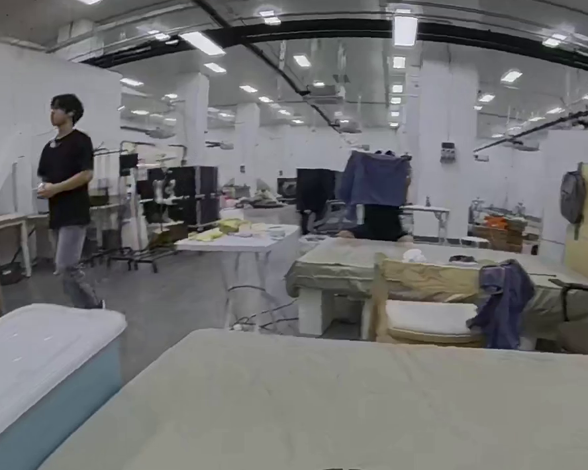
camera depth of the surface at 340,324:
2.50 meters
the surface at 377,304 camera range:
1.46 meters
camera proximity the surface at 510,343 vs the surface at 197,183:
the surface at 510,343
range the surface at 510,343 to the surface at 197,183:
6.13 meters
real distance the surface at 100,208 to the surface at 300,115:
4.55 meters
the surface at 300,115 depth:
7.79 meters
